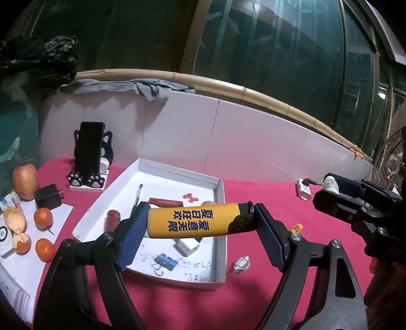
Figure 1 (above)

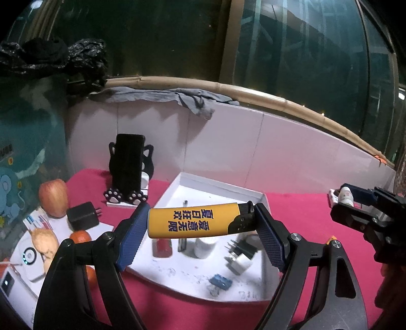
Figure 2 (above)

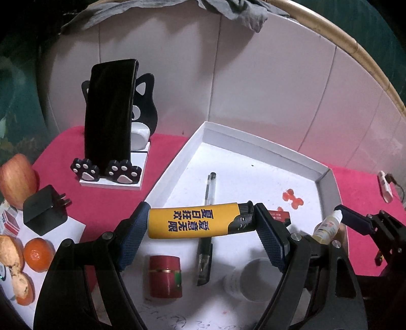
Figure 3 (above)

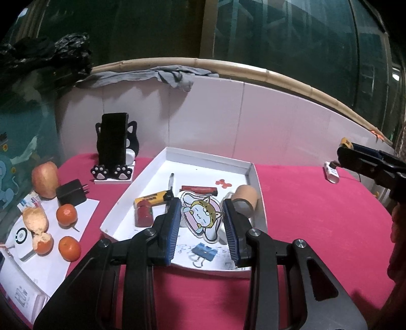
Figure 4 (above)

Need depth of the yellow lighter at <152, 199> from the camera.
Depth: 28.4 centimetres.

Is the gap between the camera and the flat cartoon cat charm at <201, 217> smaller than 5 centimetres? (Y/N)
N

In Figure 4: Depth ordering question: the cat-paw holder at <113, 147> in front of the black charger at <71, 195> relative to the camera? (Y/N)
N

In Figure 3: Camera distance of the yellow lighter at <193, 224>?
Close to 10.1 centimetres.

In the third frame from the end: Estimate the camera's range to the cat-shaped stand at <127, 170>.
Maybe 33.8 centimetres.

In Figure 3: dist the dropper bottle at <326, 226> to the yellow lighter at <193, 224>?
That's roughly 11.8 centimetres.

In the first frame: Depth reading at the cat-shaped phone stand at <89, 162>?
Maybe 31.5 centimetres.

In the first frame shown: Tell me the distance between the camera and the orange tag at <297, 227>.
Close to 33.6 centimetres.

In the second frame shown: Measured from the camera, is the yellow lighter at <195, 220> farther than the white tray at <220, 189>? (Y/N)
N

